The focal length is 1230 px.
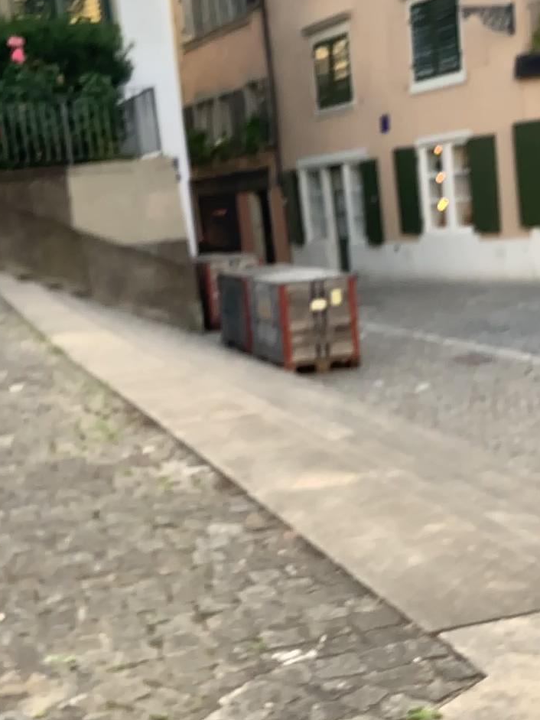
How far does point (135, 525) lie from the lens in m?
2.82

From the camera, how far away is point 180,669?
1.97m

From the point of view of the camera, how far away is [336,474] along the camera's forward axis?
3.04m

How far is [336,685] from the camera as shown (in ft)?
6.03

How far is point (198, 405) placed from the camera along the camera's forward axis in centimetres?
404

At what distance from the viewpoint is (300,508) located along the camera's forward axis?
277cm
